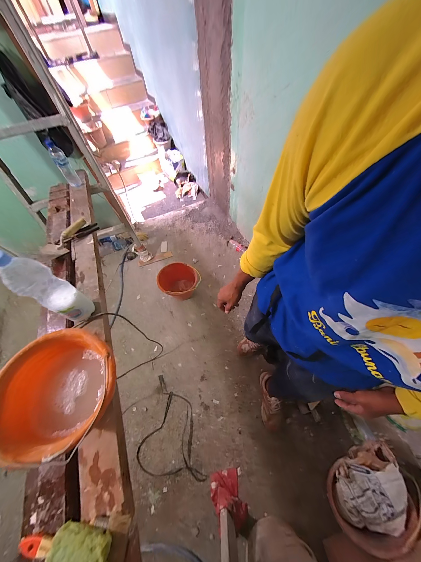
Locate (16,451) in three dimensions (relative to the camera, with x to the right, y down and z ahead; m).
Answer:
(-0.371, 0.326, 0.358)

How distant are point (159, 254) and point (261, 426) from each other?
58.24 inches

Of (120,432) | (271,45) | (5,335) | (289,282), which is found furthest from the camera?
(5,335)

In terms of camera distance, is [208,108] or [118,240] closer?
[208,108]

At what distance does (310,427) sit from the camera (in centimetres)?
104.1

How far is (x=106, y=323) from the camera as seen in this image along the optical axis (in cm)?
67.9

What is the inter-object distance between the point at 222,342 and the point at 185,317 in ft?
1.079

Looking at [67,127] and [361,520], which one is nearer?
[361,520]

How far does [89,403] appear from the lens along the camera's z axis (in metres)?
0.452

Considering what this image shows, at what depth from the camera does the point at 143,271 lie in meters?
1.639

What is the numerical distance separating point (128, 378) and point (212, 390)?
54.5 cm

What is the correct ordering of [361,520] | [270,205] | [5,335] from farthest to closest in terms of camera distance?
1. [5,335]
2. [361,520]
3. [270,205]

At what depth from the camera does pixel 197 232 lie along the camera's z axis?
1863mm

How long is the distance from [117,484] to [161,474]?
0.734 meters

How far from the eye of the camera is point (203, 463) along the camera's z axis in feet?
3.240

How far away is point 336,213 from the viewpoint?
18.9cm

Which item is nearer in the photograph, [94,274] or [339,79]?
[339,79]

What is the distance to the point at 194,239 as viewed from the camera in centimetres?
182.3

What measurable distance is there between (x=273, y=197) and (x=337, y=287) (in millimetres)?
188

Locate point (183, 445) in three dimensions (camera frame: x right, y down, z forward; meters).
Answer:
(-0.149, 0.902, 1.028)

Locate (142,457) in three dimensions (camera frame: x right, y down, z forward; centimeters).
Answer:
(-36.6, 94.5, 100.2)

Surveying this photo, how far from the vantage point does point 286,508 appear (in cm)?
86.7

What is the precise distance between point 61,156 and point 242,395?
1710mm
